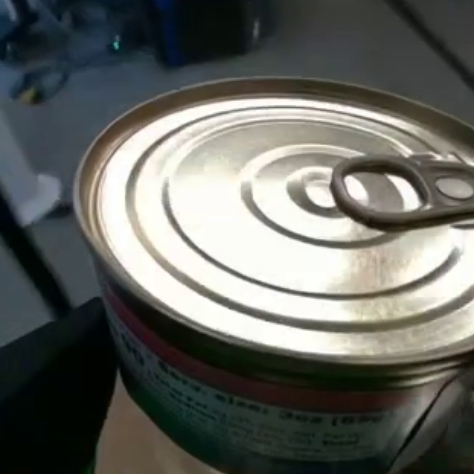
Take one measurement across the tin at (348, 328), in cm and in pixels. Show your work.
Actual size ≈ 8.5 cm
Opposite edges: (278, 78), (390, 473)
Apparent size = √((390 − 278)² + (473 − 78)²) = 411 px
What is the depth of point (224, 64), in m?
2.542
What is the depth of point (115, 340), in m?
0.090
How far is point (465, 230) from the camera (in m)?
0.086
